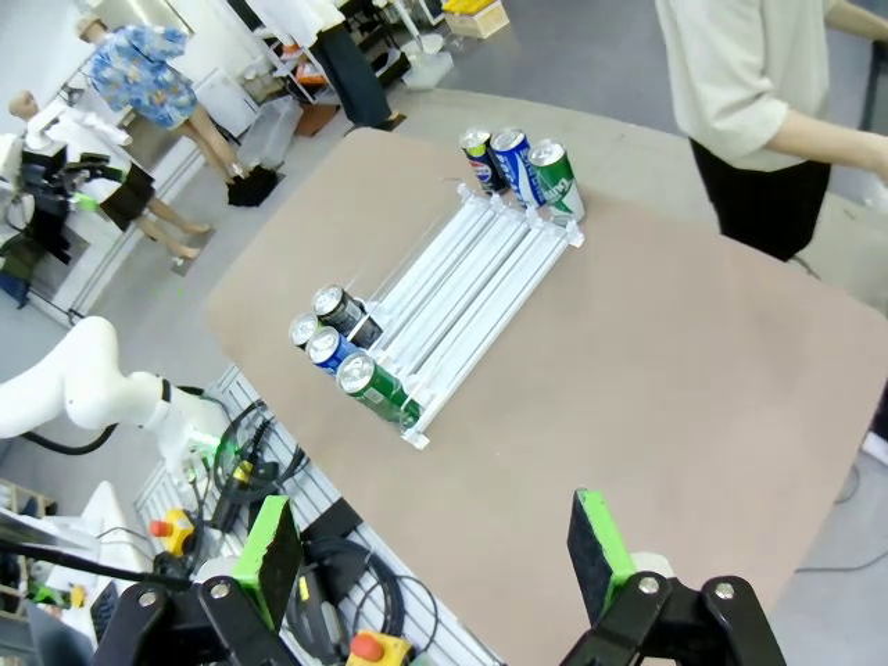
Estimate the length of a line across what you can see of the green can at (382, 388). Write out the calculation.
Actual size ≈ 4.8 cm
Opposite edges: (367, 407), (393, 376)
Size in the image = √((393 - 367)² + (407 - 376)²) = 40 px
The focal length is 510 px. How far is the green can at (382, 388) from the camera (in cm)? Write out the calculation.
Distance = focal length × actual size / size in the image = 510 × 4.8 / 40 = 61.2 cm
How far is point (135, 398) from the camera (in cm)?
84.3
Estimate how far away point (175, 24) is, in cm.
324.4
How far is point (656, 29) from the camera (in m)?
2.219
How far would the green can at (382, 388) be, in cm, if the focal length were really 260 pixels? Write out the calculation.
Distance = focal length × actual size / size in the image = 260 × 4.8 / 40 = 31.2 cm
